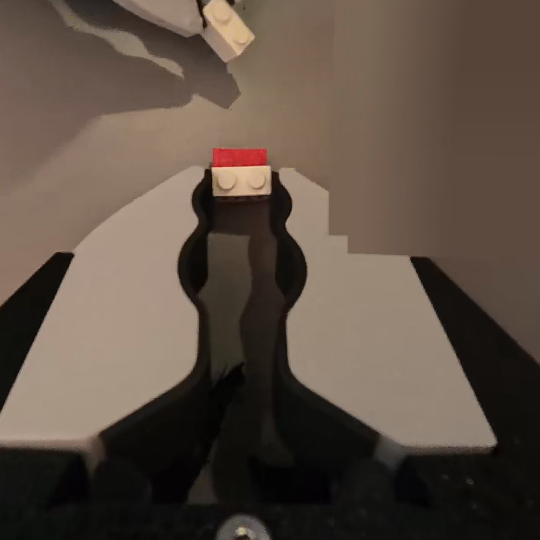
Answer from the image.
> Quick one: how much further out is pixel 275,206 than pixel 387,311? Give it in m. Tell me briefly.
0.032 metres.
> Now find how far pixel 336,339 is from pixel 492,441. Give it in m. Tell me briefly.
Around 0.024 metres, point to point.
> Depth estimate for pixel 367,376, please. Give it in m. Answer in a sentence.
It's about 0.075 metres away.
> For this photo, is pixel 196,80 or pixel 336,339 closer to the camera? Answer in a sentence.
Pixel 336,339 is nearer.
